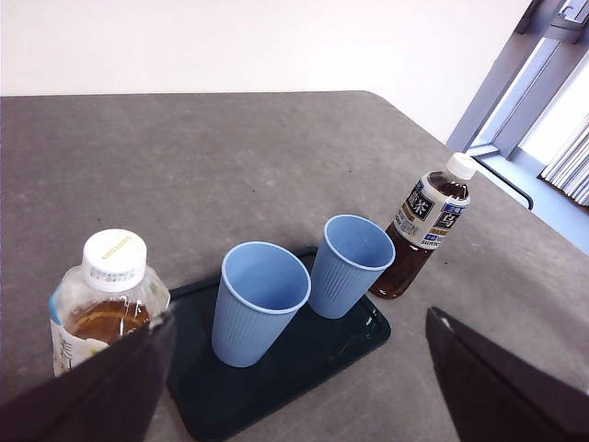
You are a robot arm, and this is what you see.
Q: Depth ordering question: point <20, 267> in front of the pale bottle at <107, 299> relative to the camera?
[A] Yes
[B] No
A: [B] No
Q: Say which is nearer to the lens: point <300, 102> or point <309, 254>.
[A] point <309, 254>
[B] point <300, 102>
A: [A] point <309, 254>
Q: Find the real distance, not the image one, between the pale bottle at <107, 299> and point <309, 254>.
[A] 377 millimeters
[B] 79 millimeters
[C] 821 millimeters
[D] 173 millimeters
A: [A] 377 millimeters
Q: How far away does point <259, 157> sit from the point where this was shot?
[A] 353 millimeters
[B] 504 millimeters
[C] 247 millimeters
[D] 720 millimeters
A: [D] 720 millimeters
Q: Depth reading at point <277, 69>?
[A] 3271 millimeters
[B] 1381 millimeters
[C] 897 millimeters
[D] 2125 millimeters
A: [C] 897 millimeters
Q: 1000 millimeters: is point <115, 168> farther than that from the camera?
[A] No
[B] Yes
A: [A] No
